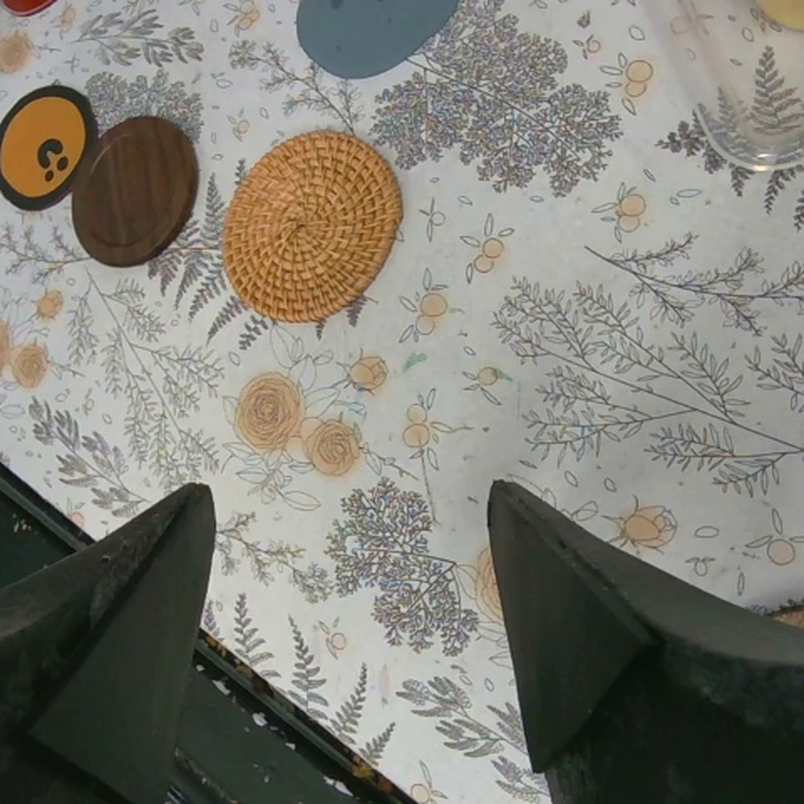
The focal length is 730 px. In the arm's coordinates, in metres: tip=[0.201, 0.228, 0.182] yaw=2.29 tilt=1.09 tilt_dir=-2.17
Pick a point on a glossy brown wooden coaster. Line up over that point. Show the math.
Glossy brown wooden coaster: pixel (136, 183)
Going straight down, the gripper lands at: (533, 511)
Error right in the picture ≈ -0.215 m
Error up in the picture ≈ 0.190 m
Picture right, in the arm's axes = (cos(yaw), sin(yaw)) = (cos(2.29), sin(2.29)) = (-0.659, 0.752)
Picture up, in the arm's axes = (-sin(yaw), cos(yaw)) = (-0.752, -0.659)
Move = error right * picture right + error up * picture up = -0.215 * (-0.659, 0.752) + 0.190 * (-0.752, -0.659) = (-0.001, -0.287) m
Target = tip + move = (0.201, 0.228) + (-0.001, -0.287) = (0.200, -0.059) m
Distance to move = sqrt((-0.001)^2 + (-0.287)^2) = 0.287 m
Lined up before moving (within 0.02 m)? 0.287 >= 0.02, so no
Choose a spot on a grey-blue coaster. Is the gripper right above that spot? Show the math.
Grey-blue coaster: pixel (359, 34)
Going straight down, the gripper lands at: (533, 511)
Error right in the picture ≈ -0.076 m
Error up in the picture ≈ 0.244 m
Picture right, in the arm's axes = (cos(yaw), sin(yaw)) = (cos(2.29), sin(2.29)) = (-0.659, 0.752)
Picture up, in the arm's axes = (-sin(yaw), cos(yaw)) = (-0.752, -0.659)
Move = error right * picture right + error up * picture up = -0.076 * (-0.659, 0.752) + 0.244 * (-0.752, -0.659) = (-0.133, -0.218) m
Target = tip + move = (0.201, 0.228) + (-0.133, -0.218) = (0.068, 0.010) m
Distance to move = sqrt((-0.133)^2 + (-0.218)^2) = 0.255 m
Lined up (within 0.02 m)? 0.255 >= 0.02, so no
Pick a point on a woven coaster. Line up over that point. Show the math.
Woven coaster: pixel (314, 210)
Going straight down, the gripper lands at: (533, 511)
Error right in the picture ≈ -0.099 m
Error up in the picture ≈ 0.151 m
Picture right, in the arm's axes = (cos(yaw), sin(yaw)) = (cos(2.29), sin(2.29)) = (-0.659, 0.752)
Picture up, in the arm's axes = (-sin(yaw), cos(yaw)) = (-0.752, -0.659)
Move = error right * picture right + error up * picture up = -0.099 * (-0.659, 0.752) + 0.151 * (-0.752, -0.659) = (-0.048, -0.174) m
Target = tip + move = (0.201, 0.228) + (-0.048, -0.174) = (0.153, 0.054) m
Distance to move = sqrt((-0.048)^2 + (-0.174)^2) = 0.180 m
Lined up before moving (within 0.02 m)? 0.180 >= 0.02, so no
